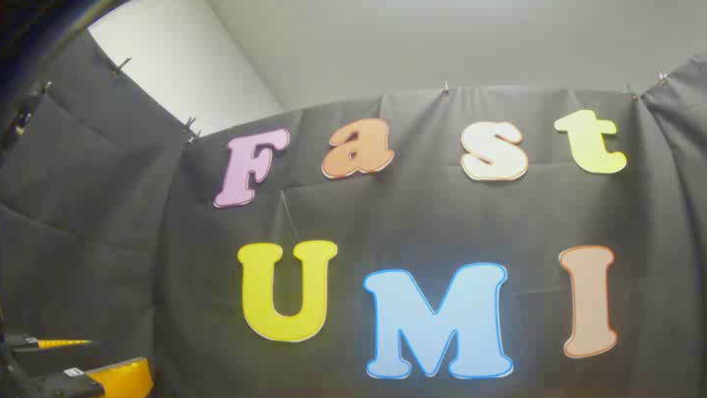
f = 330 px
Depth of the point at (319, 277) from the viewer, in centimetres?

about 73.7 centimetres

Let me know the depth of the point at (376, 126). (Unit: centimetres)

about 88.2 centimetres

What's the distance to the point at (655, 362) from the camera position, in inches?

about 16.0 inches

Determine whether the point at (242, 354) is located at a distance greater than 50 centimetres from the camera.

yes

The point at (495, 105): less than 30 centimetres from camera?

no

